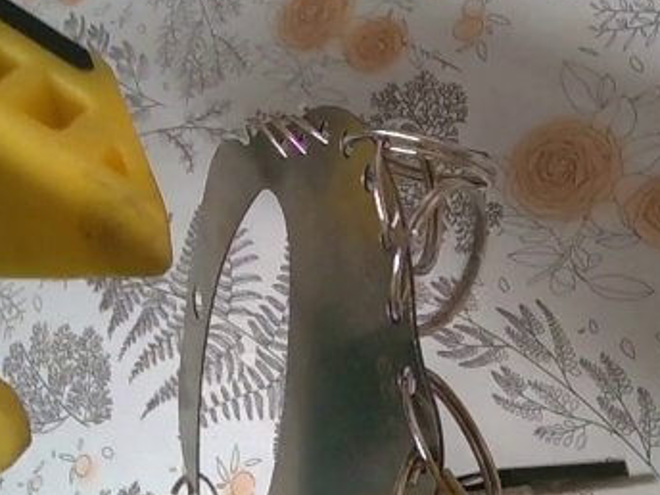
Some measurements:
**If you measured straight from the spot at (520,45) to the spot at (20,144) with a ruler, what would you get? Answer in cm.**
About 21.6cm apart.

**If you measured straight from the spot at (204,461) to the spot at (492,206) with a ruler, what would you get? Answer in cm.**
About 14.7cm apart.

**If you measured straight from the spot at (505,58) to the spot at (643,123) with a ruler, what would you get? Answer in cm.**
About 6.2cm apart.

**Is the spot at (520,45) nearer to the camera than the spot at (20,144), or the other way round?**
The spot at (20,144) is nearer the lens.

**Compute the depth of the spot at (505,58) in camera coordinates. Answer in cm.**
Looks like 29.1cm.

**i need the depth for the spot at (643,123)
Answer in cm.**
It's 25.5cm away.

**From the camera, how far is the spot at (518,273)? Answer in cm.**
25.9cm.

**For this image, determine the depth of the spot at (204,461). Answer in cm.**
Close to 29.3cm.

